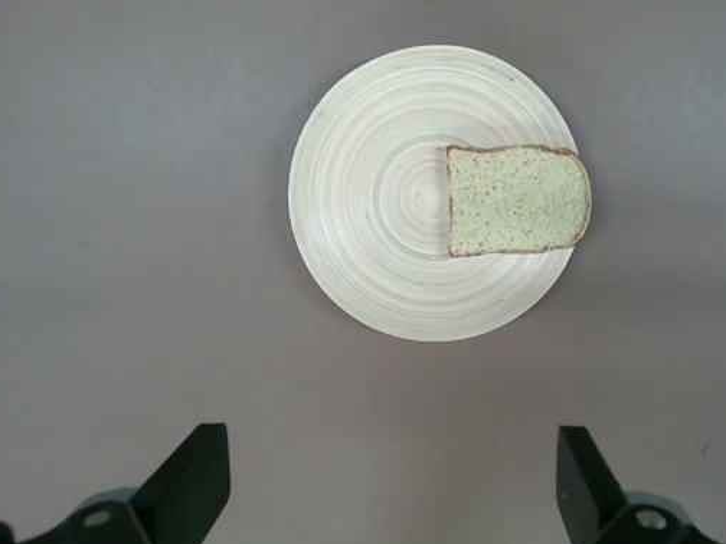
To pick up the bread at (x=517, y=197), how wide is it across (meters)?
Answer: 0.140 m
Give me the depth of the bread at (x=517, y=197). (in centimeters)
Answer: 56.5 cm
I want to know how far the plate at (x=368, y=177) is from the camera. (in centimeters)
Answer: 58.9 cm
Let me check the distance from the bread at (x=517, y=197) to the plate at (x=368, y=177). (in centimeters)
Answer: 15.8 cm
